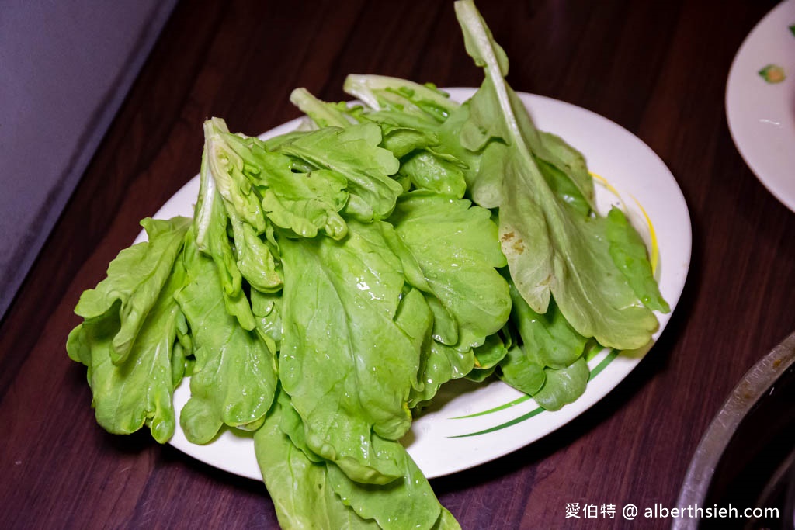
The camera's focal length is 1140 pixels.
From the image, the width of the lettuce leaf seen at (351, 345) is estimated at 2.5 inches.
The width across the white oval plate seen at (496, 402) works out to 7.6 inches.
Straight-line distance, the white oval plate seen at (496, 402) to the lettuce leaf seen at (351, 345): 3.3 inches.
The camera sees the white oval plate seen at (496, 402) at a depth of 20.9 inches.
